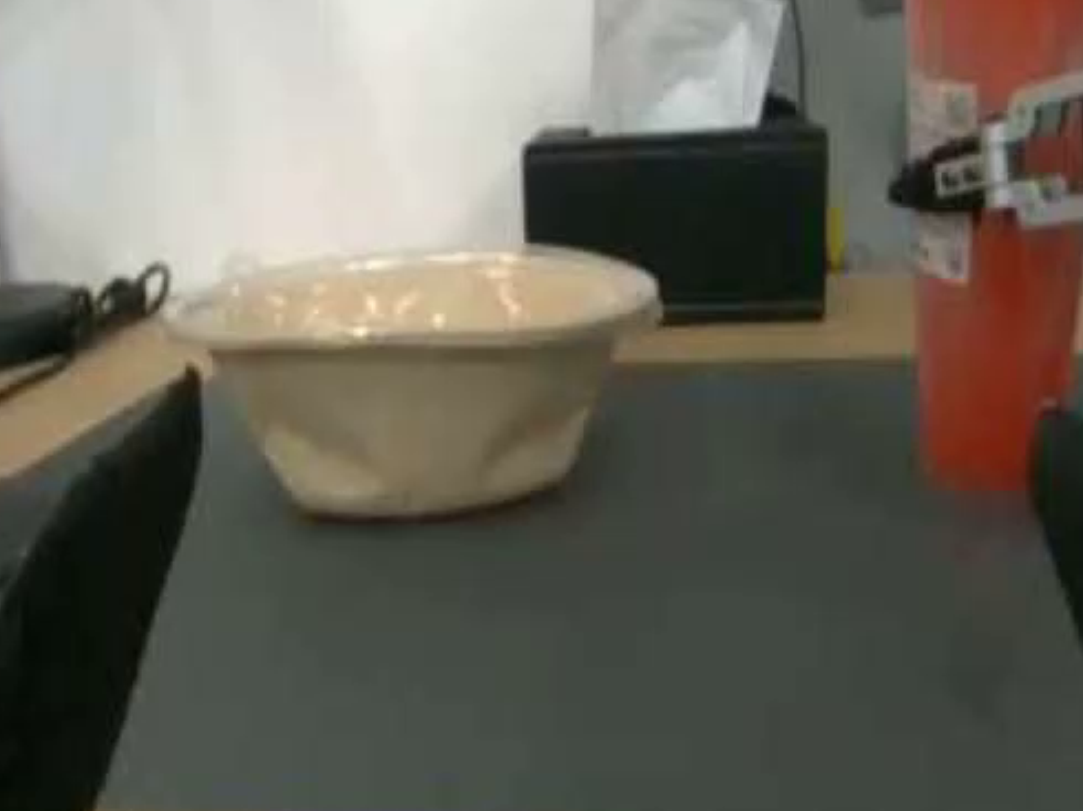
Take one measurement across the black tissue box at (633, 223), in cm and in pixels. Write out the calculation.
True size ≈ 19.6 cm
Edges: (526, 227), (827, 216)
Size in pixels = sqrt((827 - 526)^2 + (227 - 216)^2) = 301 px
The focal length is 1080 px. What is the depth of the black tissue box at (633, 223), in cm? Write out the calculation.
Distance = focal length * true size / size in pixels = 1080 * 19.6 / 301 = 70.3 cm
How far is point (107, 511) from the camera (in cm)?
11.0
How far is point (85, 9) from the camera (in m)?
0.896
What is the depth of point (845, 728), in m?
0.327
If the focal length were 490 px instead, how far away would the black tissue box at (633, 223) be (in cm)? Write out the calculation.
Distance = focal length * true size / size in pixels = 490 * 19.6 / 301 = 31.9 cm
